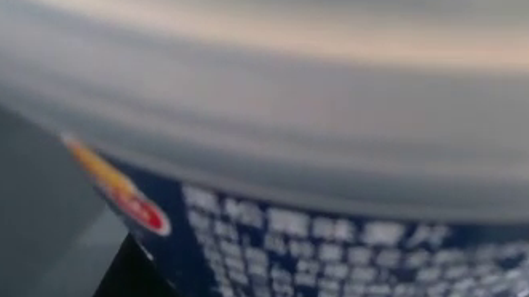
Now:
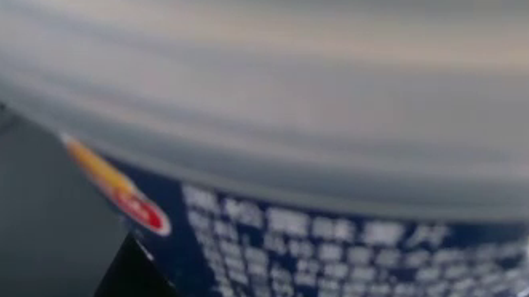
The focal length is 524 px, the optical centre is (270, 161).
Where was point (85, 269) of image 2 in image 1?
out of view
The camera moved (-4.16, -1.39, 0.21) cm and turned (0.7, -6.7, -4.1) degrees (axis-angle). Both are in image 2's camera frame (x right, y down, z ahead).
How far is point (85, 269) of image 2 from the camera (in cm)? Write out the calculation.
In image 1: out of view, so can't triangulate
Estimated depth ≈ 26.9 cm
